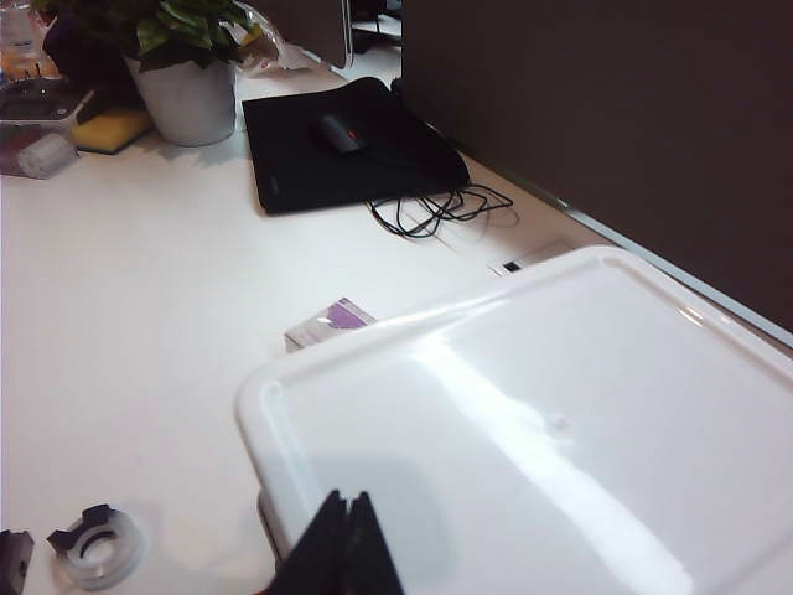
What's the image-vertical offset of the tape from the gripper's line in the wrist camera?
Roughly 0.272 meters down.
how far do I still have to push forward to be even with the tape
It's 0.175 meters.
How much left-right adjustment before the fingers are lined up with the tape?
Roughly 0.206 meters left for the tape.
